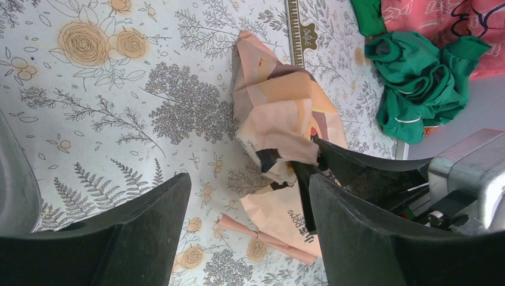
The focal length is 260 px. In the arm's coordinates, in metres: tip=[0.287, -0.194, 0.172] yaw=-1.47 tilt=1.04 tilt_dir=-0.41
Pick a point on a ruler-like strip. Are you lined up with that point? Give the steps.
Ruler-like strip: at (302, 33)
Spot straight below the gripper: (152, 160)
Error right in the picture ≈ 0.224 m
Error up in the picture ≈ 0.190 m
Picture right, in the arm's axes = (cos(yaw), sin(yaw)) = (cos(-1.47), sin(-1.47)) = (0.101, -0.995)
Picture up, in the arm's axes = (-sin(yaw), cos(yaw)) = (0.995, 0.101)
Move = error right · picture right + error up · picture up = 0.224 · (0.101, -0.995) + 0.190 · (0.995, 0.101) = (0.212, -0.204) m
Target = tip + move = (0.287, -0.194) + (0.212, -0.204) = (0.499, -0.398) m
Distance to move = √(0.212² + (-0.204)²) = 0.294 m
Lined up (within 0.02 m)? 0.294 ≥ 0.02, so no
